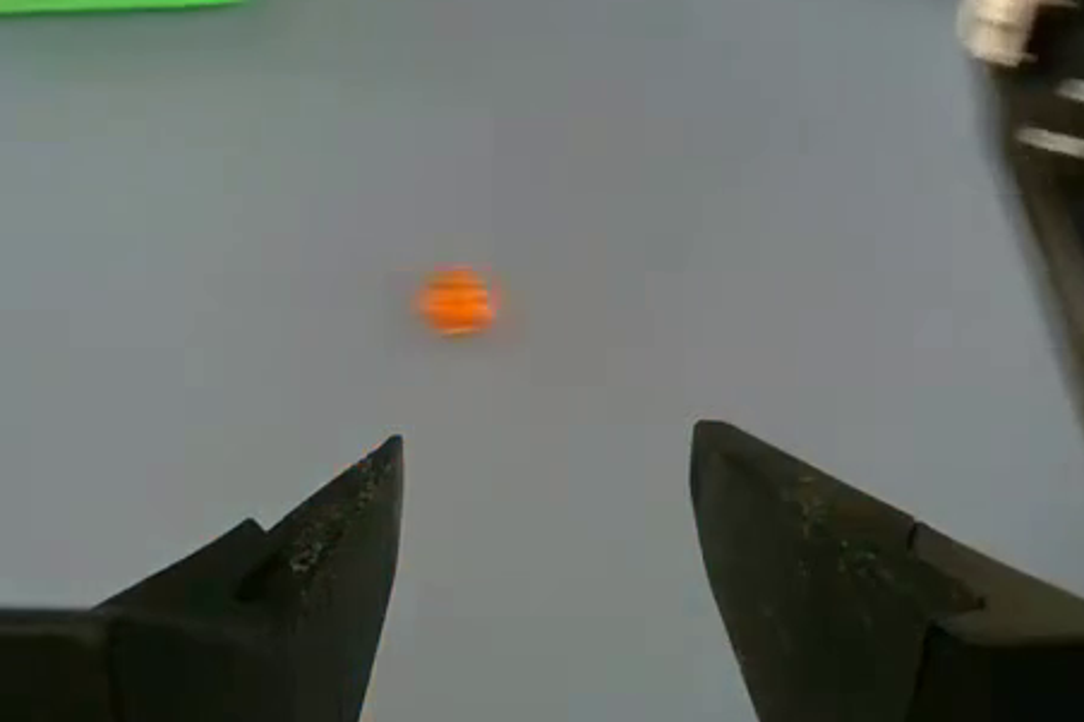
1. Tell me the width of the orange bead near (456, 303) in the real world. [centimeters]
2.8 cm
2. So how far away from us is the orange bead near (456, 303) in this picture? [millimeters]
278 mm
